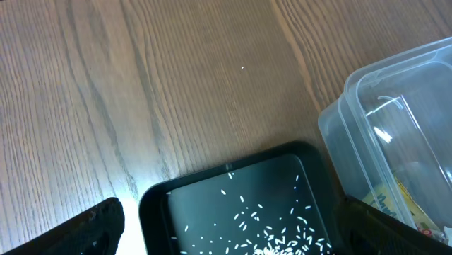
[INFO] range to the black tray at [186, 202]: 25.7 cm.
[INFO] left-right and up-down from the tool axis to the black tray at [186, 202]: 4.6 cm to the left / 11.5 cm down.
